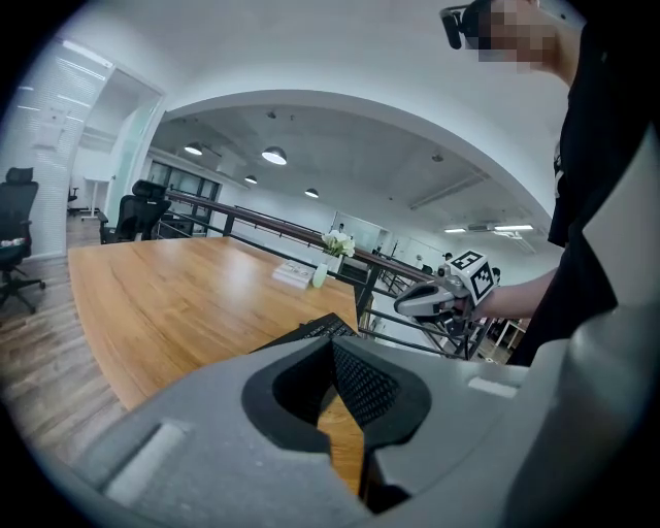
| distant one of the surface at 373,259, the surface at 337,180 | The surface at 337,180 |
| the surface at 326,401 z-depth | 9 inches |
| closest to lens, the surface at 281,170 or the surface at 343,252 | The surface at 343,252 |
| the surface at 322,269 camera depth | 31 inches |
| the surface at 422,179 depth value | 141 inches |
